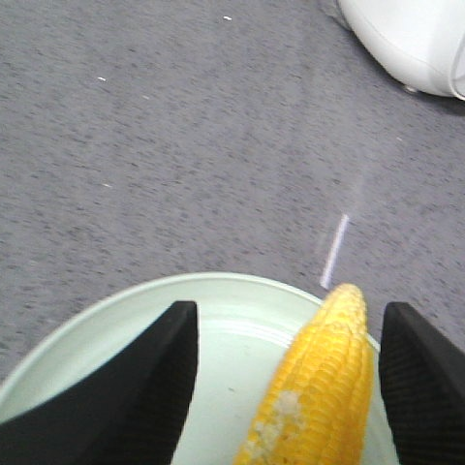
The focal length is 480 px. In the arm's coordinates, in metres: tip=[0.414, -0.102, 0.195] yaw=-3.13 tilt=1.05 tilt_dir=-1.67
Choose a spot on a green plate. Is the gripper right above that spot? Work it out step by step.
Green plate: at (252, 315)
Where the gripper would land: (255, 418)
Error right in the picture ≈ 0.002 m
Error up in the picture ≈ 0.064 m
Picture right, in the arm's axes = (cos(yaw), sin(yaw)) = (cos(-3.13), sin(-3.13)) = (-1.000, -0.012)
Picture up, in the arm's axes = (-sin(yaw), cos(yaw)) = (0.012, -1.000)
Move = error right × picture right + error up × picture up = 0.002 × (-1.000, -0.012) + 0.064 × (0.012, -1.000) = (-0.001, -0.064) m
Goal = tip + move = (0.414, -0.102) + (-0.001, -0.064) = (0.413, -0.166) m
Distance to move = √((-0.001)² + (-0.064)²) = 0.064 m
Lined up (within 0.02 m)? 0.064 ≥ 0.02, so no
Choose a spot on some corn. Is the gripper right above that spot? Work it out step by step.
Corn: at (310, 418)
Where the gripper would land: (255, 418)
Error right in the picture ≈ 0.020 m
Error up in the picture ≈ 0.000 m
Picture right, in the arm's axes = (cos(yaw), sin(yaw)) = (cos(-3.13), sin(-3.13)) = (-1.000, -0.012)
Picture up, in the arm's axes = (-sin(yaw), cos(yaw)) = (0.012, -1.000)
Move = error right × picture right + error up × picture up = 0.020 × (-1.000, -0.012) + 0.000 × (0.012, -1.000) = (-0.020, 0.000) m
Goal = tip + move = (0.414, -0.102) + (-0.020, 0.000) = (0.394, -0.102) m
Distance to move = √((-0.020)² + 0.000²) = 0.02000 m
Lined up (within 0.02 m)? 0.02000 ≥ 0.02, so no
